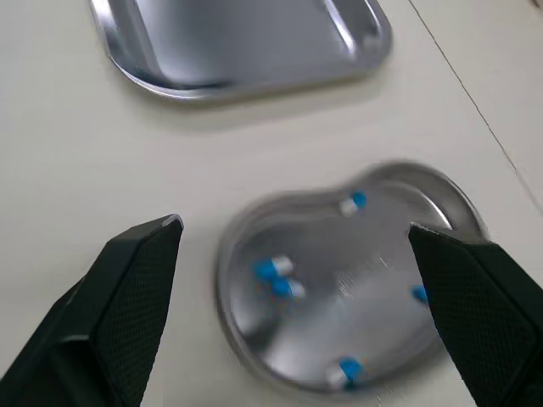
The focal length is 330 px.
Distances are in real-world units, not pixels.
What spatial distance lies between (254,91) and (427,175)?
0.412ft

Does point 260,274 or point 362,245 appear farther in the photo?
point 362,245

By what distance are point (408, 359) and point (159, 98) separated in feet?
0.679

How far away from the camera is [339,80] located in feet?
0.811

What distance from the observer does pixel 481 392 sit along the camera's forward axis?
6.9 cm

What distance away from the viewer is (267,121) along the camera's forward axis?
0.219 metres

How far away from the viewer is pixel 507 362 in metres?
0.062

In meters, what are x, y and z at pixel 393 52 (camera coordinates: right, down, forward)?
(0.099, -0.127, 0.272)

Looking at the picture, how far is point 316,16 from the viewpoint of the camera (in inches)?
10.36

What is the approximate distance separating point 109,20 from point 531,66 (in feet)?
1.197

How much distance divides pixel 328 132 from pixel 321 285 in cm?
10.3

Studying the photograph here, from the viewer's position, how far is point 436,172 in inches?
8.52

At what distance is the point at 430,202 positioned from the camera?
0.224 meters

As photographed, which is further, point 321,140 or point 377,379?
point 321,140

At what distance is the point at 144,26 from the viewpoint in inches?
8.68

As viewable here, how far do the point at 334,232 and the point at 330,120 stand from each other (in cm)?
8.1

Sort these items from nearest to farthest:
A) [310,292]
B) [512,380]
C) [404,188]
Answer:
[512,380], [310,292], [404,188]

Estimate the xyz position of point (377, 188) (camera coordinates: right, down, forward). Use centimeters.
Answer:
(6.9, -1.2, 22.0)

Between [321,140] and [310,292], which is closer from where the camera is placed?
[310,292]

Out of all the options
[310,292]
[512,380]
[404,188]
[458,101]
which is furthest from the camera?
[458,101]

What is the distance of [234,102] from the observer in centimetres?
21.8

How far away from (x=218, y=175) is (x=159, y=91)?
0.060 meters

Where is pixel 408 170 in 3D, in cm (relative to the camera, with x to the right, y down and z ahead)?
(8.9, -2.4, 21.9)
